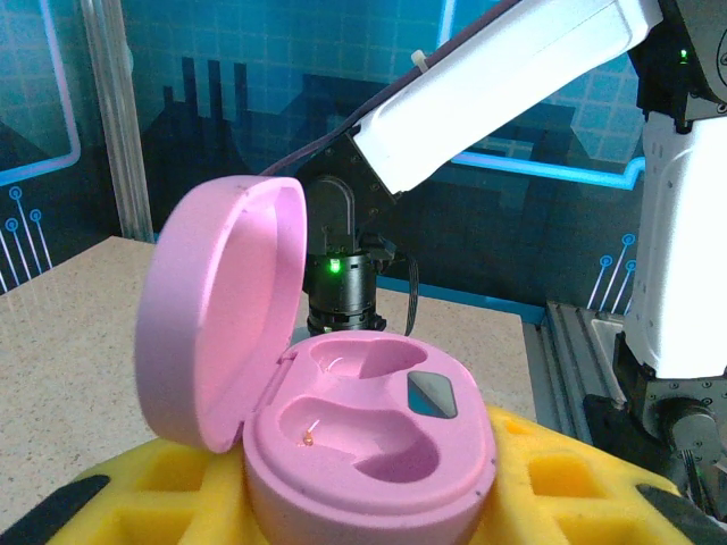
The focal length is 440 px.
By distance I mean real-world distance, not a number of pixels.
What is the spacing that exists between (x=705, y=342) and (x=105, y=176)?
0.824 meters

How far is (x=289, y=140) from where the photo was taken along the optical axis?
2.236 ft

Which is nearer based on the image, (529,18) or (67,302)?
(529,18)

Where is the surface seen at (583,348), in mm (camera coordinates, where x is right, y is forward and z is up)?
(297, 594, -103)

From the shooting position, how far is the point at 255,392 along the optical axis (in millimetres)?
83

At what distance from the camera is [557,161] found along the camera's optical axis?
606mm

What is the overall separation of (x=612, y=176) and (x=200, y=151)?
62.5 cm

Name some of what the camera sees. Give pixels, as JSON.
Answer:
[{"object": "lid", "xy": [216, 307]}]

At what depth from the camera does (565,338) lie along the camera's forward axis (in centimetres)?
61.1

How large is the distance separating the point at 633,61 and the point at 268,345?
332mm

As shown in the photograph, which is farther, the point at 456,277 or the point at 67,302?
the point at 456,277

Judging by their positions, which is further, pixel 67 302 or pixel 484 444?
pixel 67 302

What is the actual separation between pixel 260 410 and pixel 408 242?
645mm

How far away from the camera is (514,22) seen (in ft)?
0.816

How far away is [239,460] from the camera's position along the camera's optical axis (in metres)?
0.071

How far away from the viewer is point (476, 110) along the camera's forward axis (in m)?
0.272

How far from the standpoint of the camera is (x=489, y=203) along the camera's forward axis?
653mm

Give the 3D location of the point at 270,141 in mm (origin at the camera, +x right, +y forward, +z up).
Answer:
(-144, 689, 204)
